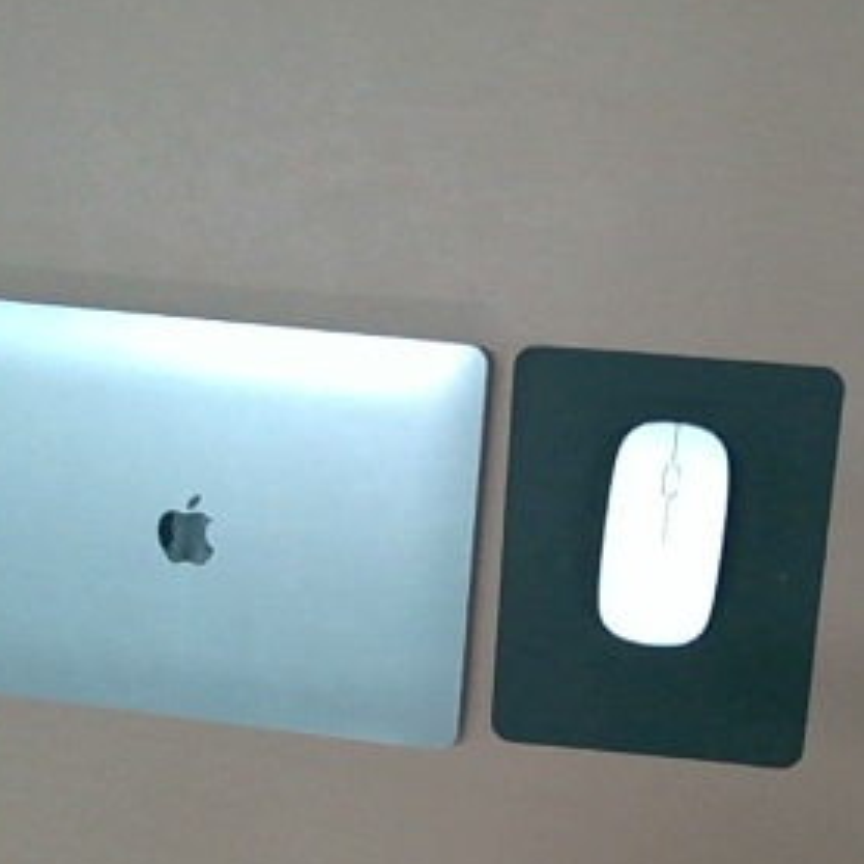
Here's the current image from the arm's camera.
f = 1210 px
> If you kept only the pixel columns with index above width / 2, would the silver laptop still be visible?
no
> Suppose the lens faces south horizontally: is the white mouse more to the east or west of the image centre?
west
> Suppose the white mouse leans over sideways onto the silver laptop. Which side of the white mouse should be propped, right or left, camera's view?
left
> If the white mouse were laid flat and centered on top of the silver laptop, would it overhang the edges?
no
